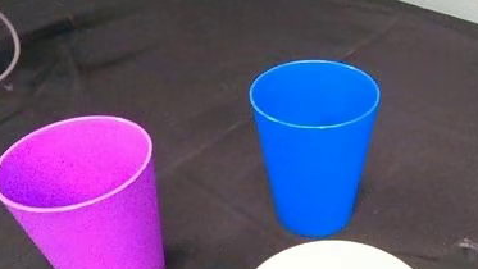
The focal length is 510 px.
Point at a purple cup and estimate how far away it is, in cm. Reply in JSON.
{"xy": [73, 181], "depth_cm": 24.3}
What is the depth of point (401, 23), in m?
0.50
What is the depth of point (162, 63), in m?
0.44
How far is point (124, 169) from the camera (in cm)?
24.4
